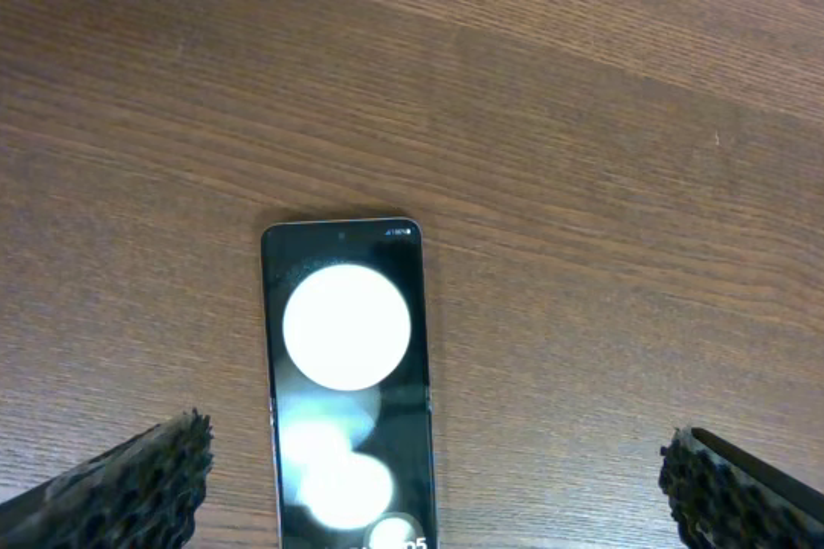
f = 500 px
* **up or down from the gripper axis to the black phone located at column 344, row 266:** Down
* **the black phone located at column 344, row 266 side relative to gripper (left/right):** Left
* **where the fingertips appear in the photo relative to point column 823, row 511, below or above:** Above
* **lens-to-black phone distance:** 22.4 centimeters
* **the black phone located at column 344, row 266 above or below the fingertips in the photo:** Above
